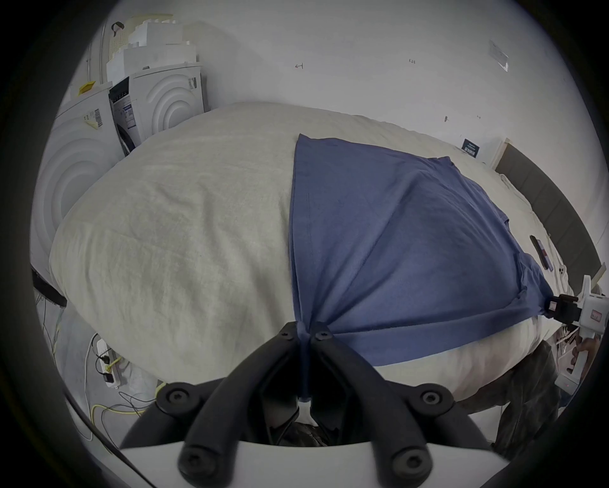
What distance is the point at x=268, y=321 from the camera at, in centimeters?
14.6 centimeters or so.
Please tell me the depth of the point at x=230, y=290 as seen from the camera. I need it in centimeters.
Estimated at 15.9 centimeters.
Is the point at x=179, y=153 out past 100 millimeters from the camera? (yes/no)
yes
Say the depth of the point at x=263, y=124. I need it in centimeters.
Around 47.3 centimeters.
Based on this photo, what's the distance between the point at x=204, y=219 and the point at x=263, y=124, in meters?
Around 0.434 meters, point to point.
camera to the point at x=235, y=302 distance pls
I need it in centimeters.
Estimated at 15.2 centimeters.
